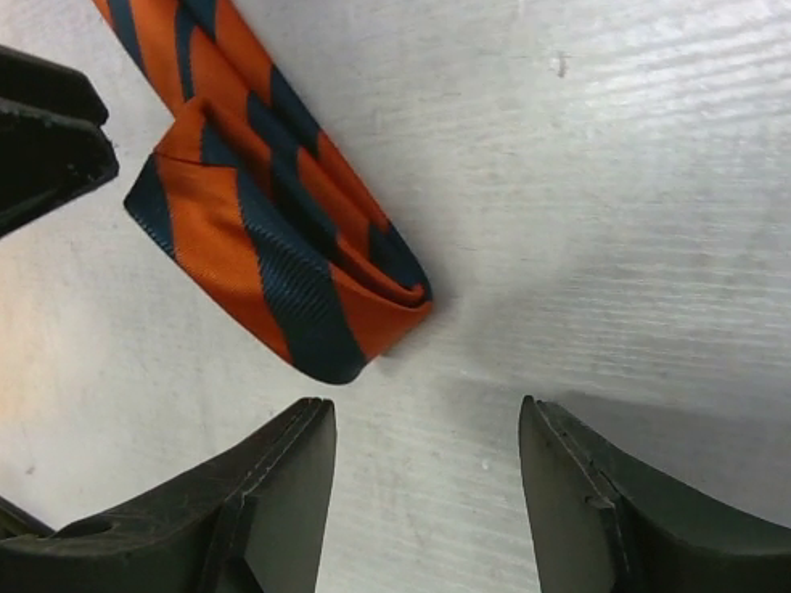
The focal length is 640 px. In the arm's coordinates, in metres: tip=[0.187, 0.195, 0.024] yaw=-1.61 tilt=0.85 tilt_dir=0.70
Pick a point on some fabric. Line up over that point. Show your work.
Fabric: at (246, 195)
Going straight down, the gripper lands at: (475, 374)
Error right in the image ≈ -0.037 m
Error up in the image ≈ 0.048 m
Image right, in the arm's axes = (cos(yaw), sin(yaw)) = (cos(-1.61), sin(-1.61)) = (-0.039, -0.999)
Image up, in the arm's axes = (-sin(yaw), cos(yaw)) = (0.999, -0.039)
Move = error right · image right + error up · image up = -0.037 · (-0.039, -0.999) + 0.048 · (0.999, -0.039) = (0.049, 0.035) m
New position = tip + move = (0.187, 0.195) + (0.049, 0.035) = (0.236, 0.230) m
Length of the move = √(0.049² + 0.035²) = 0.060 m
Lined up before moving (within 0.02 m)? 0.060 ≥ 0.02, so no
